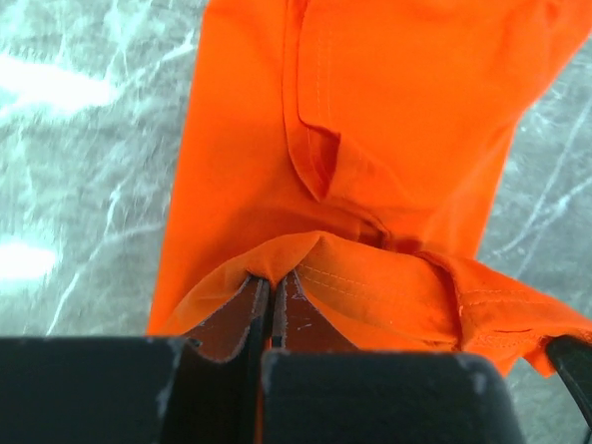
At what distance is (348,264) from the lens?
0.552 ft

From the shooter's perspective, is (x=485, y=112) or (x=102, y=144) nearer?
(x=102, y=144)

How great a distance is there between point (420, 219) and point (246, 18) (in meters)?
0.148

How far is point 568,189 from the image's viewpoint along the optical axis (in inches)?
12.88

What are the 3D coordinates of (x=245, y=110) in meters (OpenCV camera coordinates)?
(-0.026, -0.058, 0.202)

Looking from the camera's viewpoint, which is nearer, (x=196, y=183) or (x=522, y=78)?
(x=196, y=183)

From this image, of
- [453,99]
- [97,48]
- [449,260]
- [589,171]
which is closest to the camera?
[97,48]

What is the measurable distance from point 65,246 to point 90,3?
11.2cm

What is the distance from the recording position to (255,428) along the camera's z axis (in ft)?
0.208

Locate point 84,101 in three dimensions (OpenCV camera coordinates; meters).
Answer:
(-0.097, -0.055, 0.178)

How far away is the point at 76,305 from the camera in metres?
0.197

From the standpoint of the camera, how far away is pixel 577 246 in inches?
13.83

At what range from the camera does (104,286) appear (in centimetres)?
20.0

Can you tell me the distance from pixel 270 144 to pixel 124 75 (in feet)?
0.254

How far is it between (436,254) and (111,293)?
0.172 meters

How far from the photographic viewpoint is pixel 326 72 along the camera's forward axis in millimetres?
210

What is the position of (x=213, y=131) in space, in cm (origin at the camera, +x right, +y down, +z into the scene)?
(-4.2, -4.6, 19.9)

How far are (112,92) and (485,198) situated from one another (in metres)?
0.248

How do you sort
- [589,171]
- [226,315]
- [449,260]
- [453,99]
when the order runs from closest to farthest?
[226,315] → [449,260] → [453,99] → [589,171]

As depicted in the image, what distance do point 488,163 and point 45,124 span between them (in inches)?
10.25

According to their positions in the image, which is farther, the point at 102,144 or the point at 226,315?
the point at 102,144

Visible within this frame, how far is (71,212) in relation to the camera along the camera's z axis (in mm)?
186

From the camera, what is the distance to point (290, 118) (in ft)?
0.690
